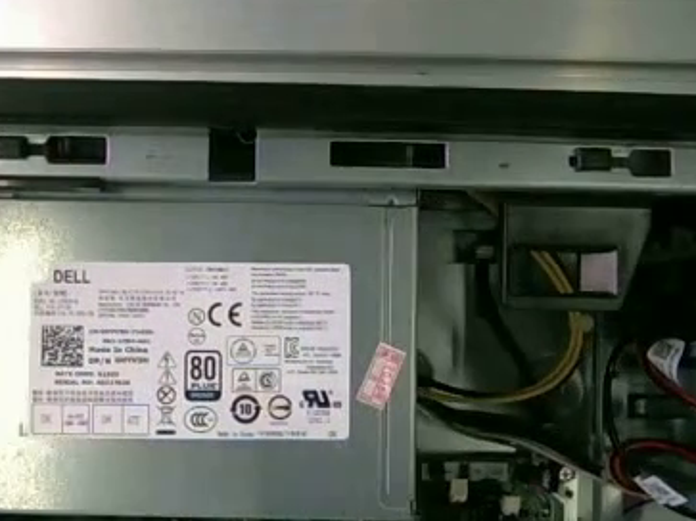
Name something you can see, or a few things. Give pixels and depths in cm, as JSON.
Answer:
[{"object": "silver power supply", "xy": [125, 355], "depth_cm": 17.9}]

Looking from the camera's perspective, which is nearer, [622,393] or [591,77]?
[622,393]

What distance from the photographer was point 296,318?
183 mm

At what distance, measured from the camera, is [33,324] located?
17.9 cm

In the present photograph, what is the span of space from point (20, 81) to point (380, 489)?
0.415 ft

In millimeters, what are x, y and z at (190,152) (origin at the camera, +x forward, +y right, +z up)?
(175, -36, 25)

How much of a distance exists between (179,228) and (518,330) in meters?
0.199

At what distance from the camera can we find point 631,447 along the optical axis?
29.3cm

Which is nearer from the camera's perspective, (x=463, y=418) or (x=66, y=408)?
(x=66, y=408)

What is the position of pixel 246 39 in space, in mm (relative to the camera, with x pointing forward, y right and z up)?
(350, -47, 101)

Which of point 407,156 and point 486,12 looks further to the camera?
point 486,12

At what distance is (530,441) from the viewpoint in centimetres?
31.9

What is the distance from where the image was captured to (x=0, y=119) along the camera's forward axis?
0.171 meters

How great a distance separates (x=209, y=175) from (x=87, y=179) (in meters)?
0.029

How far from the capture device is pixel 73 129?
17.3 centimetres

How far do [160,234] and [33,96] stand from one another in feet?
0.137

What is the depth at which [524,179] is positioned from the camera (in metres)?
0.180

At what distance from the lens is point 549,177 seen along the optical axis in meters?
0.180
